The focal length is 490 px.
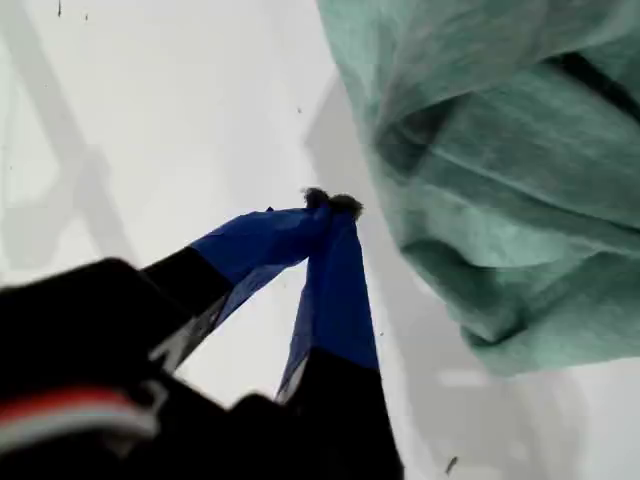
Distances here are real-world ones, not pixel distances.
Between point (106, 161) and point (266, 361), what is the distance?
0.14 m

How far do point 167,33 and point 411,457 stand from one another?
0.771 ft

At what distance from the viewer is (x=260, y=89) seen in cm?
20.6

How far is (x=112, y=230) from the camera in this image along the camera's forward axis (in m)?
0.28

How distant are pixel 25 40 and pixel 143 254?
125 millimetres

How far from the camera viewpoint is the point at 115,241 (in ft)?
0.93

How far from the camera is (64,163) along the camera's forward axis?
0.28m

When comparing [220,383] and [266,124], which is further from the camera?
[220,383]

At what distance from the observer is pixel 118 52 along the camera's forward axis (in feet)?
0.75

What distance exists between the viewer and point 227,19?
199 mm

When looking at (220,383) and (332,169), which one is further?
(220,383)

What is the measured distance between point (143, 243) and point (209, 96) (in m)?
0.10

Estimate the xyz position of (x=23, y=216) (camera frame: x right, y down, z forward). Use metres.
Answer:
(-0.186, -0.015, 0.313)

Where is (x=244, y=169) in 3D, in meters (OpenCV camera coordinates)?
(-0.033, -0.033, 0.225)

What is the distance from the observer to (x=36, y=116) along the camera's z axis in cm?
27.3

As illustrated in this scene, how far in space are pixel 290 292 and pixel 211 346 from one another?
0.07 m

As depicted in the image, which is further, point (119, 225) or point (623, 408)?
point (119, 225)

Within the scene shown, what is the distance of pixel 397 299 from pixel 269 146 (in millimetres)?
89

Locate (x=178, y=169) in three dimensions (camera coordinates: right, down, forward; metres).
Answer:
(-0.068, -0.035, 0.242)

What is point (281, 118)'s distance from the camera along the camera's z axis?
0.21 meters

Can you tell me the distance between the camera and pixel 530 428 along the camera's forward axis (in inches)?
8.54
